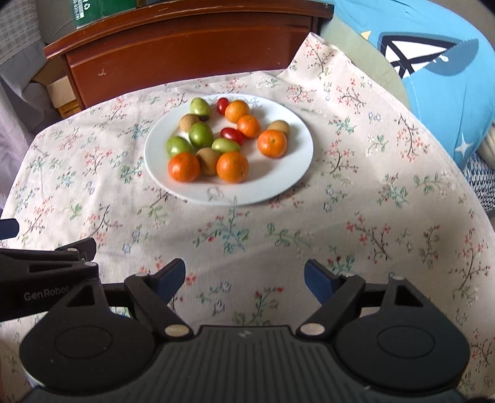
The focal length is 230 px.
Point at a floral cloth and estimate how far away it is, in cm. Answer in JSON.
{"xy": [382, 203], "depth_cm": 22.9}
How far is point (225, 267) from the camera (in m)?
0.19
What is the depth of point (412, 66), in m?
0.16
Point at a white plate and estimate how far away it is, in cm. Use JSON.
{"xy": [270, 177], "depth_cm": 23.8}
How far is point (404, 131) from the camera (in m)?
0.20
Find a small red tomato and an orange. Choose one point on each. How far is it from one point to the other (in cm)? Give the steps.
Small red tomato: at (229, 133), depth: about 25.7 cm
Orange: at (232, 165), depth: about 21.5 cm
Gap in the image plane: about 4.6 cm
Depth gap = 25.7 - 21.5 = 4.2 cm
Straight-line distance = sqrt(gap in the image plane^2 + depth gap^2) = sqrt(4.6^2 + 4.2^2) = 6.2 cm
